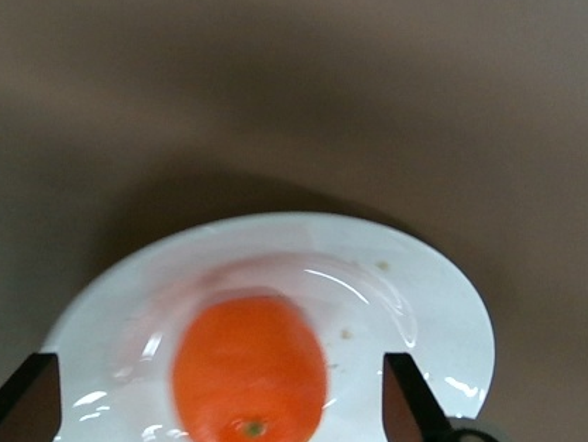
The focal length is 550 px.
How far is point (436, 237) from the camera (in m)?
0.282
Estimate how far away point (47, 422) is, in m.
0.142
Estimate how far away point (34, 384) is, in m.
0.133
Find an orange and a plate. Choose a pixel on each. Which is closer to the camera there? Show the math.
Orange: at (250, 379), depth ≈ 24.3 cm
Plate: at (436, 307), depth ≈ 27.4 cm
Depths: 24.3 < 27.4
Answer: orange
